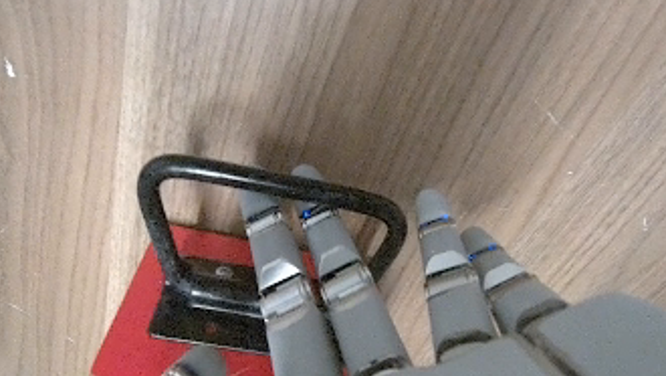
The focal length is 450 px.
The camera sees the point at <380, 118> at a depth of 19.8 cm.
The distance separating the point at <380, 118> and the point at <594, 166> is roughly 10.1 cm.
The distance between the lens and the point at <410, 35> is 18.0 cm.
Seen from the camera, the point at <650, 292> lies at a depth of 25.2 cm.
